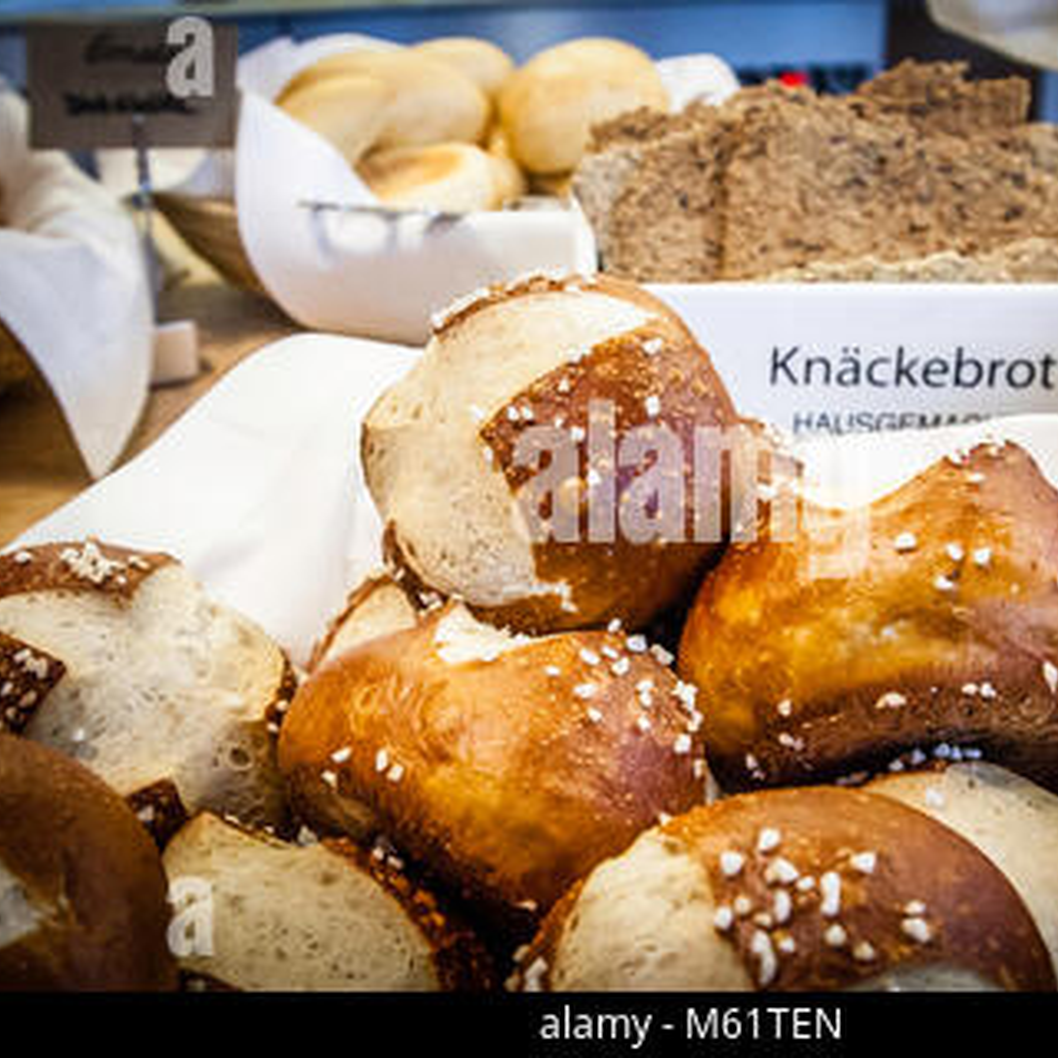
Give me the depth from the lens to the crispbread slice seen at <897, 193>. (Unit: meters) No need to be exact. 0.51 m
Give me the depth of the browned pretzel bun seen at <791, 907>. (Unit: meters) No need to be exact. 0.28 m
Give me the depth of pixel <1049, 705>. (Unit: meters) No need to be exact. 0.31 m
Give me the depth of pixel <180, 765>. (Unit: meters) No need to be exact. 0.33 m
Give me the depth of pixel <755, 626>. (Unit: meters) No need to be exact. 0.32 m
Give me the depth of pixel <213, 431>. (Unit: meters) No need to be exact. 0.42 m
